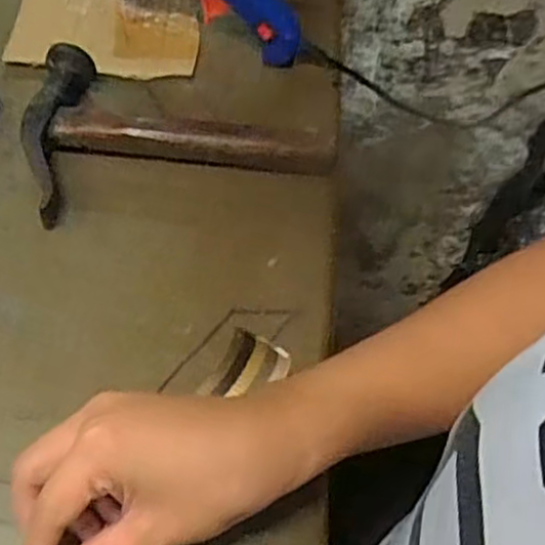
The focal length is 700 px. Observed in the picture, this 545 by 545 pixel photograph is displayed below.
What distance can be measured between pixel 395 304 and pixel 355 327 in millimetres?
84

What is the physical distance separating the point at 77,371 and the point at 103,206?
111 mm

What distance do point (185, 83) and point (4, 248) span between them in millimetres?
175

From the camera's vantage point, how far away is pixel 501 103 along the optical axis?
644mm

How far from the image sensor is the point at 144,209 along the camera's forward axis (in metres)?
0.41

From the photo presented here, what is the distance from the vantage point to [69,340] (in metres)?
0.36

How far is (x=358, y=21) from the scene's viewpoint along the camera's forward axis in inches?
25.26

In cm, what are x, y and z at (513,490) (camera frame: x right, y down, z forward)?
(7.1, 6.6, 22.1)

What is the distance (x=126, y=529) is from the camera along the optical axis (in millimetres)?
266

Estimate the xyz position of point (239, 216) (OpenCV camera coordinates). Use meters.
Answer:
(-0.022, -0.032, 0.422)

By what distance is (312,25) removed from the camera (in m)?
0.53

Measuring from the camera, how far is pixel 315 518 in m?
0.33

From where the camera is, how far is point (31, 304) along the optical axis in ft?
1.20

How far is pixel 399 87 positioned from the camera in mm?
639

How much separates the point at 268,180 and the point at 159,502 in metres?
0.23

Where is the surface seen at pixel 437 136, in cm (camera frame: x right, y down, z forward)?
(14.2, -11.9, 67.8)

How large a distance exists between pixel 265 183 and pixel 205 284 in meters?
0.08

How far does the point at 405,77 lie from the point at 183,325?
1.164 feet
